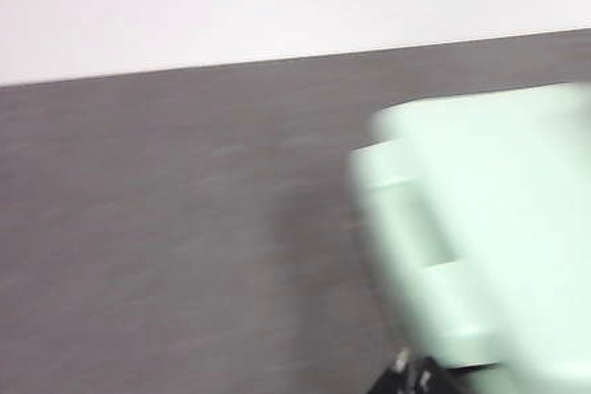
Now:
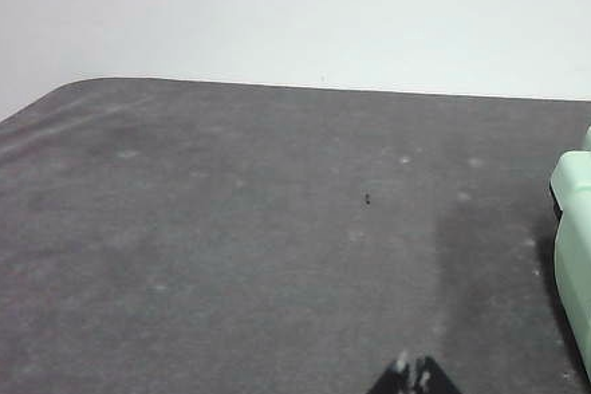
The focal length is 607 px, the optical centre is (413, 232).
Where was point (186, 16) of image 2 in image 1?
out of view
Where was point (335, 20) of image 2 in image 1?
out of view
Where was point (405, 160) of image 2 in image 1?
[232, 147]
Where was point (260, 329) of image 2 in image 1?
[108, 374]
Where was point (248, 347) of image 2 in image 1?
out of view
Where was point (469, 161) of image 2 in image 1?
[297, 138]
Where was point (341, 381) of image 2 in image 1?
out of view
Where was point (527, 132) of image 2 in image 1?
[350, 92]
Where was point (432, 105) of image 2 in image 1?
[253, 73]
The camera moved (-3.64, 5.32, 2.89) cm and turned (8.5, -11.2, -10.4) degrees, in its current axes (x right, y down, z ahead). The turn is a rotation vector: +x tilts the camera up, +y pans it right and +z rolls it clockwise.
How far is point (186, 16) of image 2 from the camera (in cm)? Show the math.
In image 1: out of view, so can't triangulate
Estimated depth ≈ 66.2 cm
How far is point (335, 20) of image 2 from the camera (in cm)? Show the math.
In image 1: out of view, so can't triangulate
Estimated depth ≈ 66.9 cm
